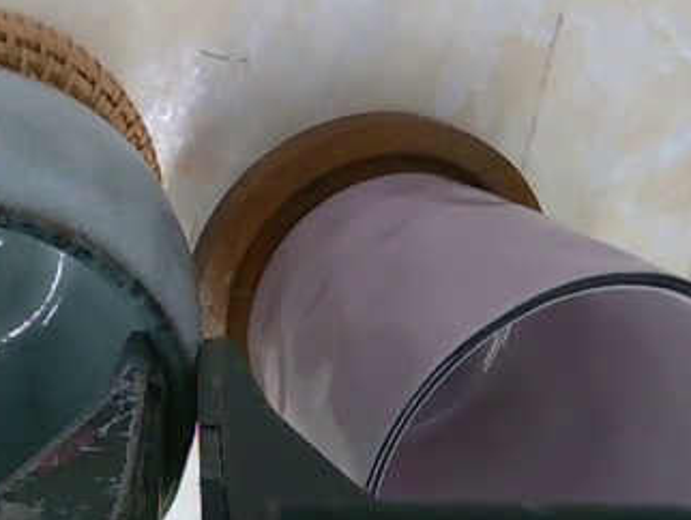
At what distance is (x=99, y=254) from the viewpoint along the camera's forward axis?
0.383 feet

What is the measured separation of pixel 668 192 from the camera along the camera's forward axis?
282mm

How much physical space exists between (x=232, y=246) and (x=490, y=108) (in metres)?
0.084

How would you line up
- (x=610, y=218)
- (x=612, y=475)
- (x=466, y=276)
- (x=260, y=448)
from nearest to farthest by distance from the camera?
(x=260, y=448) → (x=466, y=276) → (x=612, y=475) → (x=610, y=218)

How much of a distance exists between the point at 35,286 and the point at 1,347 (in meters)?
0.016

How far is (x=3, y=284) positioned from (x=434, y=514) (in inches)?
6.80

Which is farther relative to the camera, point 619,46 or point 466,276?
point 619,46

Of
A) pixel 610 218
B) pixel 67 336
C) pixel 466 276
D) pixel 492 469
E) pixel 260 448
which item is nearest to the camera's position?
pixel 260 448

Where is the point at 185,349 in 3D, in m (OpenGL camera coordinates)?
(-0.024, -0.013, -0.124)

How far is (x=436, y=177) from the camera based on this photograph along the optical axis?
226 millimetres

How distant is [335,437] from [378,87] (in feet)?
0.338

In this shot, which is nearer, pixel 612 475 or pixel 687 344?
pixel 687 344

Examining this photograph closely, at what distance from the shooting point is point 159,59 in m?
0.203

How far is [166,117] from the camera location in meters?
0.209

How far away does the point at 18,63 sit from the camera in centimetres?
18.5

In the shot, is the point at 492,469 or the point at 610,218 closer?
the point at 492,469

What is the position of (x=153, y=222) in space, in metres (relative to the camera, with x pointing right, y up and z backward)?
(-0.032, 0.006, -0.135)

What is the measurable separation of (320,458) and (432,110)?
16.5cm

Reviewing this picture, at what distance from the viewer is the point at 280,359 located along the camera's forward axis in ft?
0.660

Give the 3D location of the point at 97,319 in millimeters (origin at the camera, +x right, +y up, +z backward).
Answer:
(-55, -13, -180)

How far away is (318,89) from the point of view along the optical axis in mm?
222

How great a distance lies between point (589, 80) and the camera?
0.836 feet

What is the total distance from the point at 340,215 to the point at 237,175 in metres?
0.032
